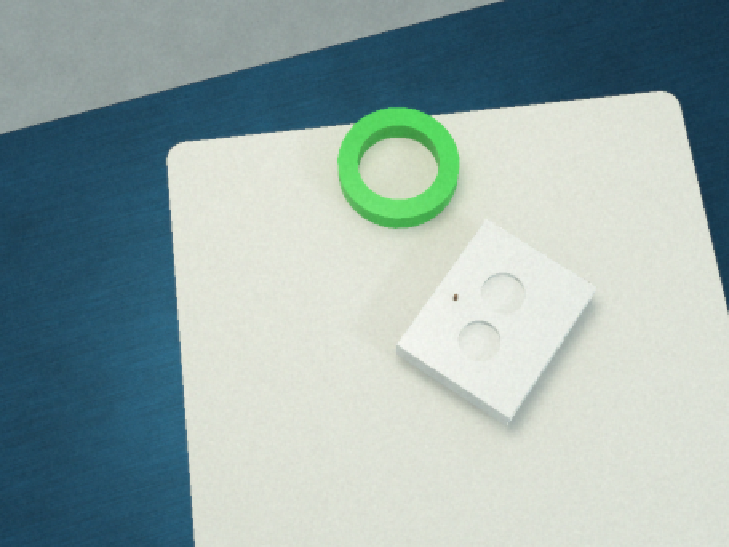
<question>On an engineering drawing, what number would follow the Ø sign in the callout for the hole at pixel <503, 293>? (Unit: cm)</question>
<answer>about 4 centimetres</answer>
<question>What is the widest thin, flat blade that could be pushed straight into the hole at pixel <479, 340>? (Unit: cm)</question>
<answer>about 4 centimetres</answer>
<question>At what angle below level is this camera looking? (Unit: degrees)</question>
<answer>about 69 degrees</answer>
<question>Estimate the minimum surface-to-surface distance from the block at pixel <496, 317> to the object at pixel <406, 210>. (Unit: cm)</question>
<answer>about 4 centimetres</answer>
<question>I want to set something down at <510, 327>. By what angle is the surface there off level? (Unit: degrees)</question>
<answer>about 0 degrees</answer>
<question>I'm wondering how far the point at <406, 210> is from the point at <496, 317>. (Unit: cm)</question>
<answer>about 13 centimetres</answer>
